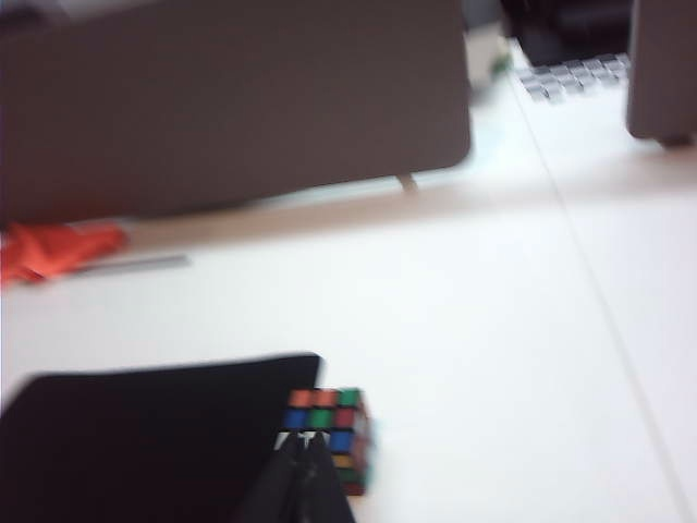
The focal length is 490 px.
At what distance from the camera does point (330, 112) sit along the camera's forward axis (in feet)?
2.25

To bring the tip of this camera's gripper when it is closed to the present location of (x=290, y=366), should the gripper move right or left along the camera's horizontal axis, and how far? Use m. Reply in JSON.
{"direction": "left", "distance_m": 0.057}

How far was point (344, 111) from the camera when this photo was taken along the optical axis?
2.243ft

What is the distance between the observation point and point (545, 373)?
43.5 centimetres

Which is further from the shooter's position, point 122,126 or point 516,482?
point 122,126

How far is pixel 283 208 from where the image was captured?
2.620 feet

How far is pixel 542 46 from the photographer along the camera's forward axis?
3.802 feet

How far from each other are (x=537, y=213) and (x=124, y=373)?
529 millimetres

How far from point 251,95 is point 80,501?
0.51 metres

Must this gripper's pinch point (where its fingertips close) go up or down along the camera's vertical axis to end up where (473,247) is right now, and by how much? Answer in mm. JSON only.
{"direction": "up", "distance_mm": 52}

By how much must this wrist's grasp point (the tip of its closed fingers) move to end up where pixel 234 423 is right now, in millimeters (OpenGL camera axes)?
(-102, -114, -364)

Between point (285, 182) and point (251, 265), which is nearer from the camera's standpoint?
point (251, 265)

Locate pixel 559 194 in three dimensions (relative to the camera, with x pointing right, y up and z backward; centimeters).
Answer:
(27.0, 8.7, -65.8)

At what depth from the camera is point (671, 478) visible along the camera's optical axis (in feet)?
1.12

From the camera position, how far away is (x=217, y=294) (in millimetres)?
641

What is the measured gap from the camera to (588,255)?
1.796ft

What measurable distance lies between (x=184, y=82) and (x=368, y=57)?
0.835ft

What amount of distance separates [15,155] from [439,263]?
68.7 centimetres

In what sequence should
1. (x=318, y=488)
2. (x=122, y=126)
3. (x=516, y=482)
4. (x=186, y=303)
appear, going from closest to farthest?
(x=318, y=488), (x=516, y=482), (x=186, y=303), (x=122, y=126)

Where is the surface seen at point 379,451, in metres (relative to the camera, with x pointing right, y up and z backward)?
(0.020, -0.157, -0.407)

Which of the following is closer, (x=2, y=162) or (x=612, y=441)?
(x=612, y=441)

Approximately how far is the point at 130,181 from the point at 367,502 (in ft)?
2.10

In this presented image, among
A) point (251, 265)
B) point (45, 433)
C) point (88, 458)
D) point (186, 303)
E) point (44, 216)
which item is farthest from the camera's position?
point (44, 216)

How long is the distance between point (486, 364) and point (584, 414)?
90 mm

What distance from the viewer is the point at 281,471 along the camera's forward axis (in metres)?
0.09

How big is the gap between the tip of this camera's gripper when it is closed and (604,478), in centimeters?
33.8

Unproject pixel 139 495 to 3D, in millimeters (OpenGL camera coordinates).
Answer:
(-181, -198, -420)
